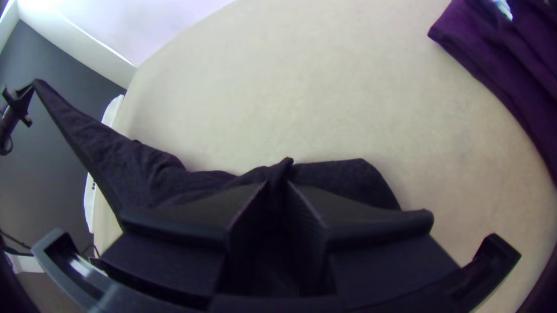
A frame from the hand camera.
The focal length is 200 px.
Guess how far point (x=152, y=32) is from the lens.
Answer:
approximately 597 millimeters
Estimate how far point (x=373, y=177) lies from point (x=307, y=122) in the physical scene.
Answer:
approximately 66 millimeters
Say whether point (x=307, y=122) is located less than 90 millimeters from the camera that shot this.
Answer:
no
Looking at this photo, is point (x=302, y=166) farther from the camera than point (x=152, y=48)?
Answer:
no
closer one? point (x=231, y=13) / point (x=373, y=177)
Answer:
point (x=373, y=177)
